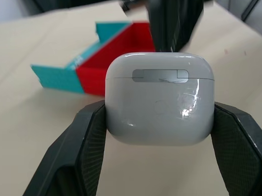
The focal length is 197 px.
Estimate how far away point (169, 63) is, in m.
0.088
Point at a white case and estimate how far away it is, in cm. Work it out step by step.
Location: (159, 99)
Edge pixels: (105, 98), (214, 100)
Size in the image = sqrt((214 - 105)^2 + (100 - 98)^2) = 109 px
True size: about 5.1 cm
Distance = focal length * true size / size in the image = 197 * 5.1 / 109 = 9.2 cm
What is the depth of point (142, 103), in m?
0.087
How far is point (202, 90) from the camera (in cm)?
8.8
